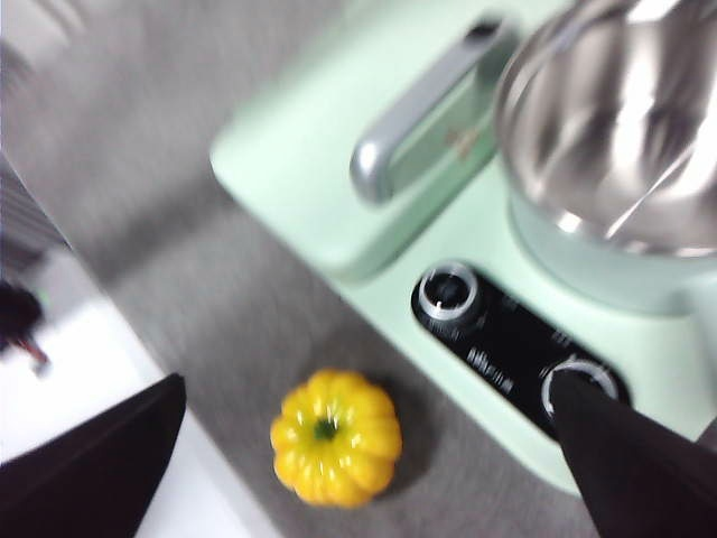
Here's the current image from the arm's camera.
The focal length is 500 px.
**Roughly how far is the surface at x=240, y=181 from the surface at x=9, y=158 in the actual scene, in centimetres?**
They're about 42.6cm apart.

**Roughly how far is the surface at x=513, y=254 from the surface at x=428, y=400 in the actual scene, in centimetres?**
They're about 11.4cm apart.

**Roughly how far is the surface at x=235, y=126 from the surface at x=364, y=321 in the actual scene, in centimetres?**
They're about 17.5cm apart.

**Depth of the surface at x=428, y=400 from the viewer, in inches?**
Approximately 13.4in.

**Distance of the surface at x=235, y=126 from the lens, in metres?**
The surface at x=235, y=126 sits about 0.378m away.

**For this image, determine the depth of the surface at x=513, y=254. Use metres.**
About 0.305m.

